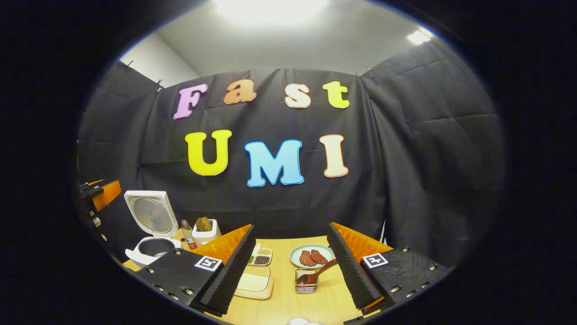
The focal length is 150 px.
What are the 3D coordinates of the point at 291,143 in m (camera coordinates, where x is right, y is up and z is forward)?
(0.014, 0.145, 0.863)

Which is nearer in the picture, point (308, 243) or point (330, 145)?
point (308, 243)

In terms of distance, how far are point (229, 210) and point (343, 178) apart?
0.74m

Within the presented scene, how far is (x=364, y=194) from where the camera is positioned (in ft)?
2.72

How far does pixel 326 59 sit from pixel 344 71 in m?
0.85

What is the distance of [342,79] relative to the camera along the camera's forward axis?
37.93 inches

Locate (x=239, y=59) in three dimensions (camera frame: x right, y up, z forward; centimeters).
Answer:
(-73.3, 175.3, 148.8)

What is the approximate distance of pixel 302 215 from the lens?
2.734 feet

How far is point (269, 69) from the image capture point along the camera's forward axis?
0.90 metres

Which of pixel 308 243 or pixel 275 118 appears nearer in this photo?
pixel 308 243

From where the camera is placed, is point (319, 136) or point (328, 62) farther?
point (328, 62)

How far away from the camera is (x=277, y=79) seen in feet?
2.94

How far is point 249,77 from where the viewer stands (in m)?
0.87

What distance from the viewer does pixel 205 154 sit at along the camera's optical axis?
0.79 m

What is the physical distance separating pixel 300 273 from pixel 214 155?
82.5 cm

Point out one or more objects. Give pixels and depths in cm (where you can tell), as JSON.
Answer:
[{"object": "cooker", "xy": [151, 247]}, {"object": "small chopstick holder", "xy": [306, 286]}, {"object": "bottle", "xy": [186, 229], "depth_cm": 47.0}]

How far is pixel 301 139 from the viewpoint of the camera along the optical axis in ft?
2.86

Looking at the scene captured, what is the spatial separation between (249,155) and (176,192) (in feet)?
1.97
